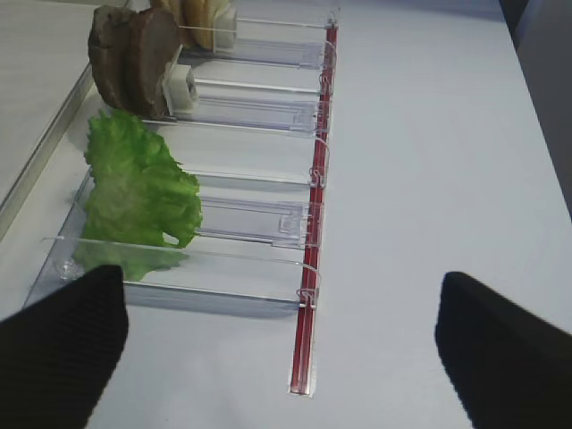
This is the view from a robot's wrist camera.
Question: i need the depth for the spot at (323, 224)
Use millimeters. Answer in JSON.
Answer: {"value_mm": 340}

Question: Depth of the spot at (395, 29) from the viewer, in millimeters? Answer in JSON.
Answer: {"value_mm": 500}

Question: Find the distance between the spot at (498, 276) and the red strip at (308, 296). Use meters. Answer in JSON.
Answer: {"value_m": 0.138}

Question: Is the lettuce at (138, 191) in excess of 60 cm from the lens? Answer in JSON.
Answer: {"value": false}

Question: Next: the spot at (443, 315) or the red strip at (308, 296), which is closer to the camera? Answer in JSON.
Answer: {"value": "spot at (443, 315)"}

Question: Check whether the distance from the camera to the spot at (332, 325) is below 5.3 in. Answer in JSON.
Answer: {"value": false}

